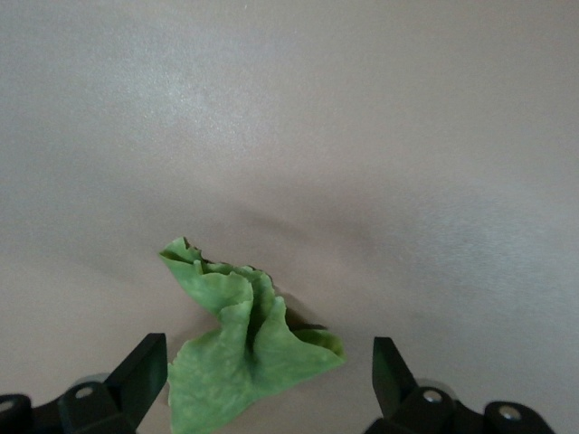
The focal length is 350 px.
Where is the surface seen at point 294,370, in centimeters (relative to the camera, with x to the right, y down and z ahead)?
(0.1, 8.3, 19.5)

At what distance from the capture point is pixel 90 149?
19.8cm

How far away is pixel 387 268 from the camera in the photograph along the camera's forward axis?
20.7 cm

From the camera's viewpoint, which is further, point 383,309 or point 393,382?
point 383,309

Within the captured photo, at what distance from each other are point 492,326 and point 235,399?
0.161 m

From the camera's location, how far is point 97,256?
209mm

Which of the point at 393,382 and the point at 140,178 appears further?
the point at 140,178

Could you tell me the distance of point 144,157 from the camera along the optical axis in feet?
0.651

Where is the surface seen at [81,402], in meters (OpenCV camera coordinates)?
(-0.063, 0.054, 0.103)

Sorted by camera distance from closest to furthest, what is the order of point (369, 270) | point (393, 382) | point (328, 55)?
point (393, 382) → point (328, 55) → point (369, 270)

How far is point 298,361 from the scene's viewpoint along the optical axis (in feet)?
0.627

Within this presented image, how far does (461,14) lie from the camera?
0.183 metres

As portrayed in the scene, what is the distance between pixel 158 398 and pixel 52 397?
0.226ft

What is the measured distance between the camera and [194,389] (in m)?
0.205

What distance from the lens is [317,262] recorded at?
20.7cm

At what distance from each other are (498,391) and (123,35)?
0.306 m

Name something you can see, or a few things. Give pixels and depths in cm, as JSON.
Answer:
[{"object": "lettuce", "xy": [244, 348], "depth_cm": 20.2}]

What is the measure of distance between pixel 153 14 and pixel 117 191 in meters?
0.098
